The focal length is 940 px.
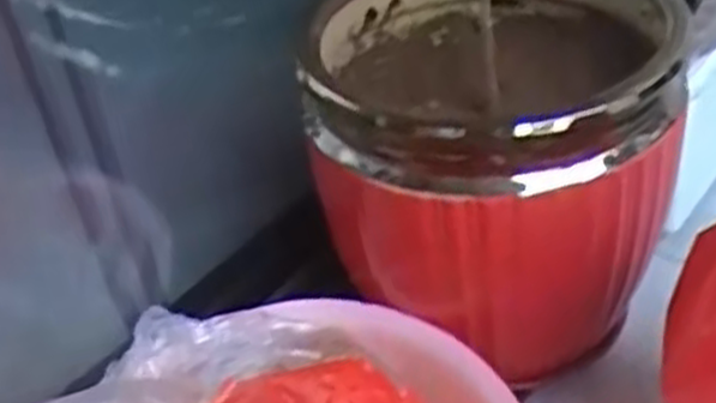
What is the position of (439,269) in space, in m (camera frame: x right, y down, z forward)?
(0.065, 0.054, 0.753)

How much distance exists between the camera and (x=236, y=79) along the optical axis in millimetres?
1003

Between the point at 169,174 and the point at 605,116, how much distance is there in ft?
2.158

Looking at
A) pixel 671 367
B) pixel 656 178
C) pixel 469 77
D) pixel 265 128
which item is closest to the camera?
pixel 671 367

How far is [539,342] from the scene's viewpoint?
809 millimetres

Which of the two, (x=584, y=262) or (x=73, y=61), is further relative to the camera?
(x=73, y=61)

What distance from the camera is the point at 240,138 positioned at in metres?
1.139

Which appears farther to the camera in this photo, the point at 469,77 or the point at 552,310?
the point at 469,77

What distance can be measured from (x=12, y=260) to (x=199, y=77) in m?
0.263

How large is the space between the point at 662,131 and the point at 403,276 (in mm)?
238

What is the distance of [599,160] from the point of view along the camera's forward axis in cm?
67.6

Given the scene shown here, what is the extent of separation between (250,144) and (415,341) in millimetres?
462

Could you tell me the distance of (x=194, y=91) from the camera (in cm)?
101.0

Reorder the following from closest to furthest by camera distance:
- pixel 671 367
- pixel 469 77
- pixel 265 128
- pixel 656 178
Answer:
1. pixel 671 367
2. pixel 656 178
3. pixel 469 77
4. pixel 265 128

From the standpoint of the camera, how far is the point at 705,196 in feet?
3.458

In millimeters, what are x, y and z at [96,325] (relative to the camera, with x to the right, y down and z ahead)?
(-263, 125, 947)

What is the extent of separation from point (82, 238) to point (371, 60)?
32.5 centimetres

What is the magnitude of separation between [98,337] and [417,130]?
0.438 meters

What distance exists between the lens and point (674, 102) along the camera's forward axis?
2.317ft

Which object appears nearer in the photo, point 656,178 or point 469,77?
point 656,178

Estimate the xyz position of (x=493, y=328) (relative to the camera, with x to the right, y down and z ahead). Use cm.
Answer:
(11.3, 10.6, 78.5)

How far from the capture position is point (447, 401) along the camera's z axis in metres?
0.742

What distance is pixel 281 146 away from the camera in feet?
3.857
